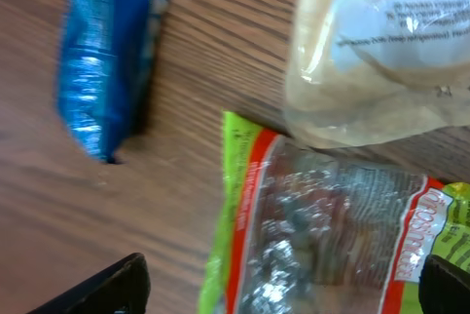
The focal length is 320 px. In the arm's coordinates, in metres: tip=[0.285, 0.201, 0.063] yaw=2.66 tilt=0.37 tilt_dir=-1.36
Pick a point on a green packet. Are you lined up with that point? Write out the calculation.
Green packet: at (334, 223)
Going straight down, the gripper lands at: (313, 208)
Gap right in the image ≈ 0.010 m
Gap up in the image ≈ -0.007 m
Image right, in the arm's axes = (cos(yaw), sin(yaw)) = (cos(2.66), sin(2.66)) = (-0.886, 0.463)
Image up, in the arm's axes = (-sin(yaw), cos(yaw)) = (-0.463, -0.886)
Move = gap right · image right + gap up · image up = 0.010 · (-0.886, 0.463) + (-0.007) · (-0.463, -0.886) = (-0.006, 0.011) m
Target = tip + move = (0.285, 0.201) + (-0.006, 0.011) = (0.279, 0.212) m
Length of the move = √((-0.006)² + 0.011²) = 0.013 m
Lined up (within 0.02 m)? 0.013 < 0.02, so yes
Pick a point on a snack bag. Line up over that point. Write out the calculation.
Snack bag: at (419, 55)
Going straight down, the gripper lands at: (313, 208)
Gap right in the image ≈ 0.040 m
Gap up in the image ≈ 0.066 m
Image right, in the arm's axes = (cos(yaw), sin(yaw)) = (cos(2.66), sin(2.66)) = (-0.886, 0.463)
Image up, in the arm's axes = (-sin(yaw), cos(yaw)) = (-0.463, -0.886)
Move = gap right · image right + gap up · image up = 0.040 · (-0.886, 0.463) + 0.066 · (-0.463, -0.886) = (-0.066, -0.040) m
Target = tip + move = (0.285, 0.201) + (-0.066, -0.040) = (0.219, 0.161) m
Length of the move = √((-0.066)² + (-0.040)²) = 0.077 m
Lined up already (within 0.02 m)? 0.077 ≥ 0.02, so no
